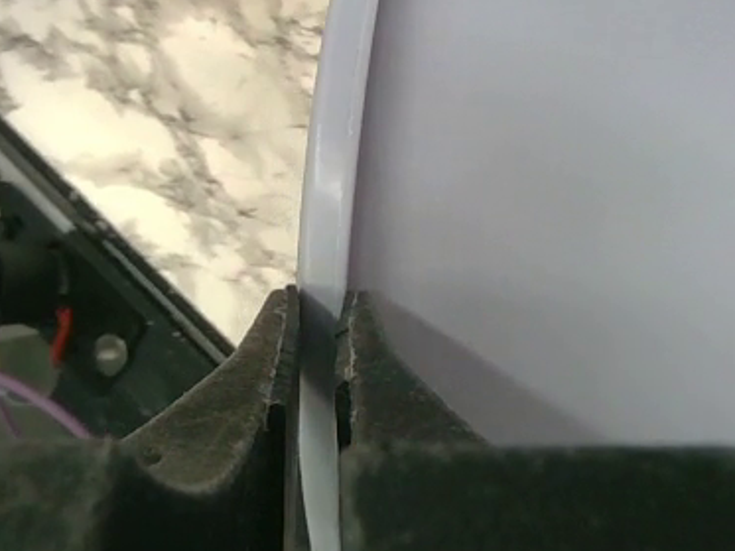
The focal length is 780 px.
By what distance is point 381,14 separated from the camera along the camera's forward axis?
143 mm

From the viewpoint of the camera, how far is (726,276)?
0.432 feet

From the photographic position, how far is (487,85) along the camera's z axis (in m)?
0.139

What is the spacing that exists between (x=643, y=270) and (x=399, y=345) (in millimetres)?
46

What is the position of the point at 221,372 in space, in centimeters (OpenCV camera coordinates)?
(-1.9, 1.3, 10.3)

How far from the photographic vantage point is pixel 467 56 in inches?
5.52

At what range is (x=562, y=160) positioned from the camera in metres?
0.136

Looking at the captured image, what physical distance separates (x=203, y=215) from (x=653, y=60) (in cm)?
42.3

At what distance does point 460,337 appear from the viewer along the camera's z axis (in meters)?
0.144

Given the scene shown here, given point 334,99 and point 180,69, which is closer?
point 334,99

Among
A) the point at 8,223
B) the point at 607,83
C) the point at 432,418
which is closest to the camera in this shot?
the point at 432,418

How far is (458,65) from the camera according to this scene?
140 millimetres

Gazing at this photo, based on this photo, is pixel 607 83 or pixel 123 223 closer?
pixel 607 83

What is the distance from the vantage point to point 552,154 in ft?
0.446

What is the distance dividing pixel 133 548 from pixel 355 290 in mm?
97

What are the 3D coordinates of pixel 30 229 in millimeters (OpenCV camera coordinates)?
(-264, -37, 599)

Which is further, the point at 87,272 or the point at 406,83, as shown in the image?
the point at 87,272

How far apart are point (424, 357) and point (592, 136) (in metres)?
0.050

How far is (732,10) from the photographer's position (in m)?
0.134

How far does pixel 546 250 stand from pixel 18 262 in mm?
490

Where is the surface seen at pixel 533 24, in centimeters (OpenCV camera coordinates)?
(3.1, -4.6, 13.9)

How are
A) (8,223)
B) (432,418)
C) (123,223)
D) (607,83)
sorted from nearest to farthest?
(432,418), (607,83), (123,223), (8,223)

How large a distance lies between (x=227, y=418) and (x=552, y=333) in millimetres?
73
